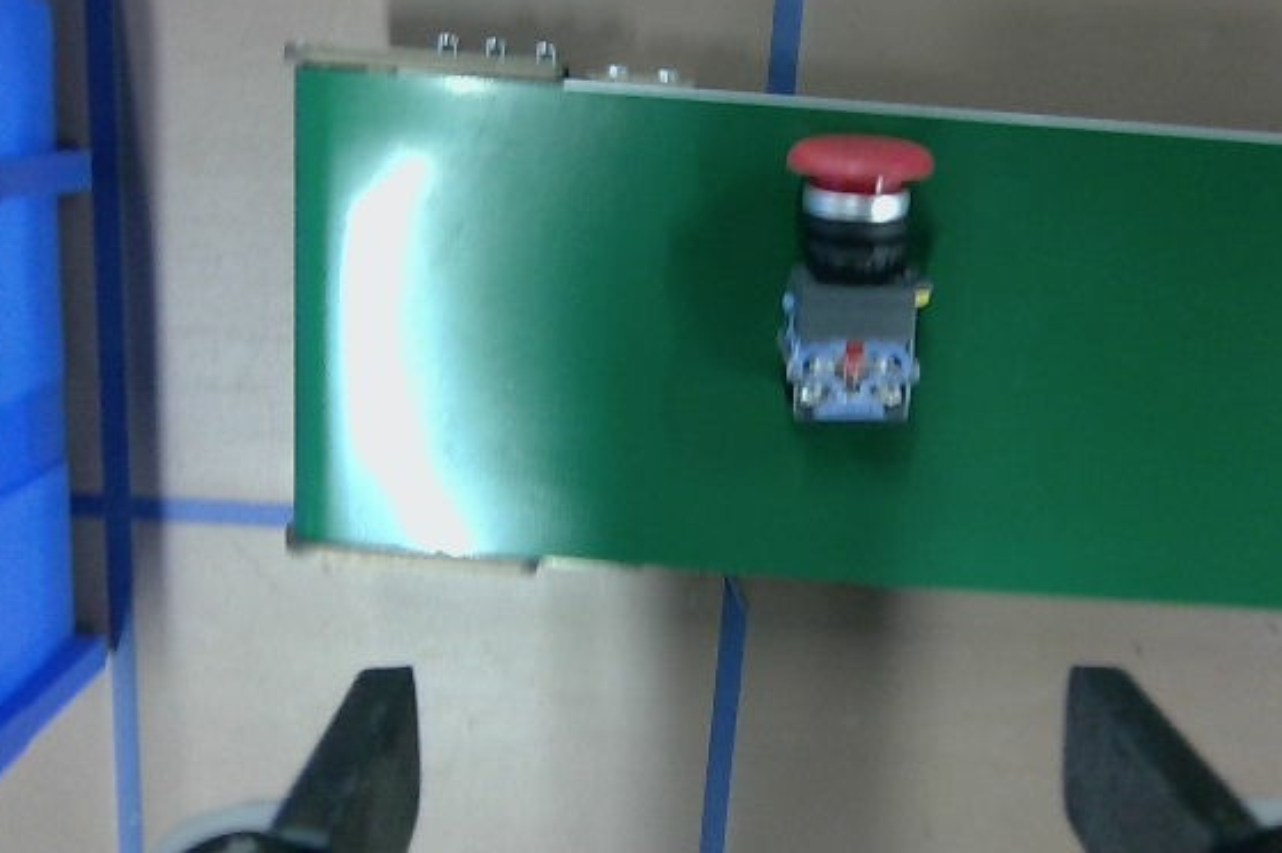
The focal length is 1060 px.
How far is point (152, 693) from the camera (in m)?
0.42
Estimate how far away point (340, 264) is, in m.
0.32
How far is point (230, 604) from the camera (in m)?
0.42
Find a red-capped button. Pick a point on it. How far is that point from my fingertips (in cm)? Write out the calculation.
Where the fingertips would meet: pixel (751, 688), depth ≈ 16.0 cm
Red-capped button: pixel (838, 163), depth ≈ 29.9 cm
Ahead = object depth − fingertip depth = 29.9 − 16.0 = 13.9 cm
Right of the fingertips ≈ 3.5 cm
Down from the fingertips ≈ -9.8 cm
Straight-line distance = √(ahead² + right² + down²) = √(13.9² + 3.5² + (-9.8)²) = 17.4 cm
